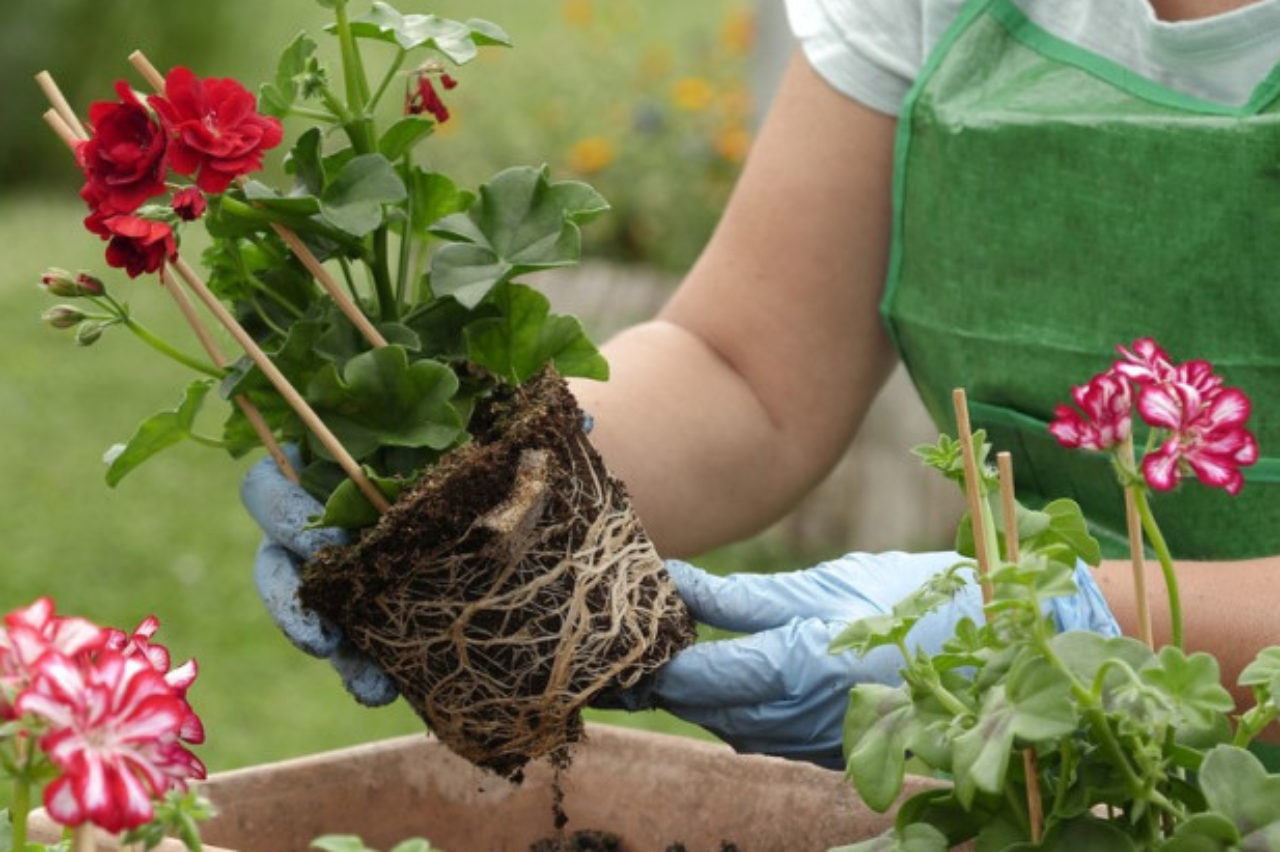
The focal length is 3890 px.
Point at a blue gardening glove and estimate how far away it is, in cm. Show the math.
Position in the image: (799, 654)
Opposite edges: (625, 703), (1090, 575)
Size in the image = sqrt((1090 - 625)^2 + (703 - 575)^2) = 482 px
Actual size: about 18.6 cm
Depth = focal length * actual size / size in the image = 3890 * 18.6 / 482 = 150.1 cm
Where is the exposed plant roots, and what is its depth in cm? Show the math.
Position in the image: (507, 585)
Opposite edges: (444, 739), (577, 407)
Size in the image = sqrt((577 - 444)^2 + (739 - 407)^2) = 358 px
Actual size: about 13.1 cm
Depth = focal length * actual size / size in the image = 3890 * 13.1 / 358 = 142.3 cm
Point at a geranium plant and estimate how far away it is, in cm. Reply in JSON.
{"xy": [384, 353], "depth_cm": 138.4}
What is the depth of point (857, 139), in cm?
175.5
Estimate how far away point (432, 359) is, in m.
1.42
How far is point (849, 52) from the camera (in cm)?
175.5
